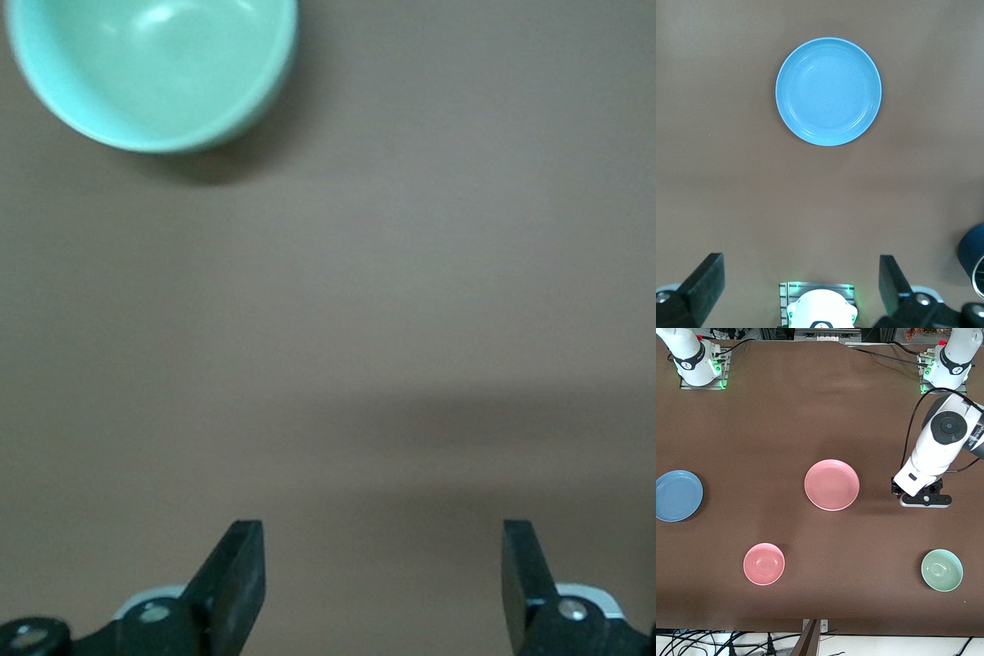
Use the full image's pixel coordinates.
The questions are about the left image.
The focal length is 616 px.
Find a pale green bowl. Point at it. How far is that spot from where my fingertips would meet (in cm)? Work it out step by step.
Where the fingertips would meet: pixel (381, 548), depth ~ 16.4 cm
Pale green bowl: pixel (151, 32), depth ~ 32.7 cm
Ahead = object depth - fingertip depth = 32.7 - 16.4 = 16.3 cm
Right of the fingertips ~ -13.4 cm
Down from the fingertips ~ -21.5 cm
Total distance = sqrt(ahead**2 + right**2 + down**2) = sqrt(16.3**2 + (-13.4)**2 + (-21.5)**2) = 30.1 cm
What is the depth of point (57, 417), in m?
0.352
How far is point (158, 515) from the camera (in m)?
0.349
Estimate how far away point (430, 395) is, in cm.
33.9
